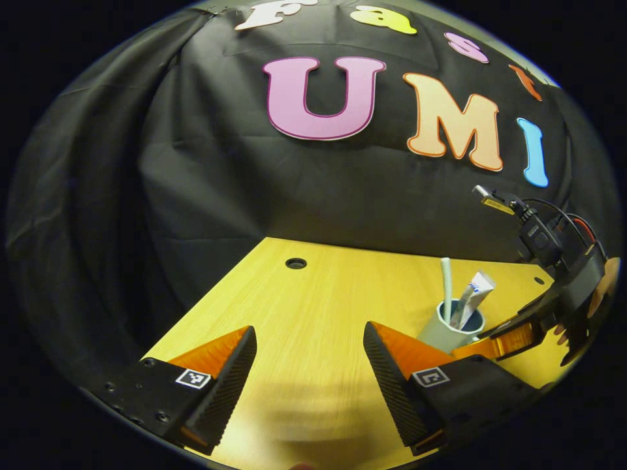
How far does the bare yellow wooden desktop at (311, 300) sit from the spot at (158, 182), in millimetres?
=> Best guess: 584 mm.
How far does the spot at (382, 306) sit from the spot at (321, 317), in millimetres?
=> Best guess: 114 mm.
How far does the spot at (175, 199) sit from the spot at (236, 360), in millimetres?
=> Best guess: 607 mm.
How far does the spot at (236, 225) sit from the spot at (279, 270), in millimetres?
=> Best guess: 239 mm.
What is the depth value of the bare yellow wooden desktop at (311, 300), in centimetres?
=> 35.5 cm, roughly.
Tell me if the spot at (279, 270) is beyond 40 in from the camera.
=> No.
